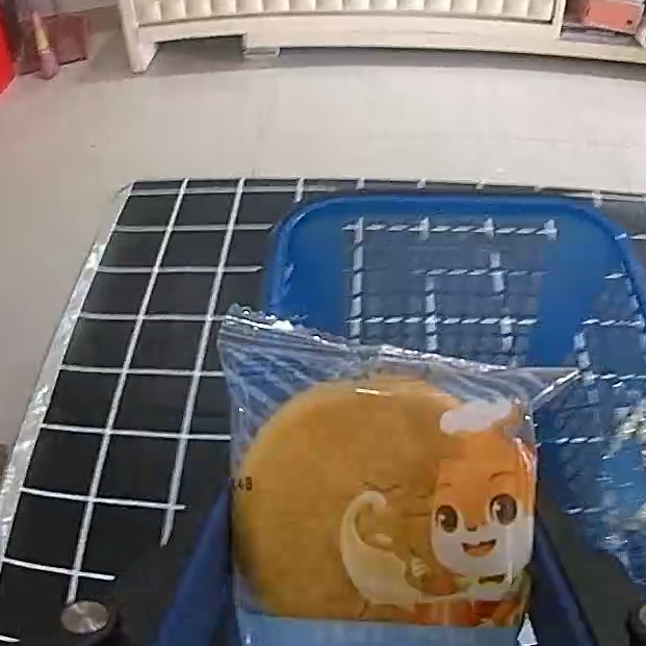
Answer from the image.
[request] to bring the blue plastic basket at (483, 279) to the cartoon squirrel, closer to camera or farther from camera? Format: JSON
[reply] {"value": "closer"}
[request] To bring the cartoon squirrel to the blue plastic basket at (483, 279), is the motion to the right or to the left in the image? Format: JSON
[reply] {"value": "right"}
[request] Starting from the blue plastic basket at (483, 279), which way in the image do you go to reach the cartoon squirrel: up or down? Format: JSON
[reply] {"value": "down"}
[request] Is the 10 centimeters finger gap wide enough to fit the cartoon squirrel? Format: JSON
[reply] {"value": true}
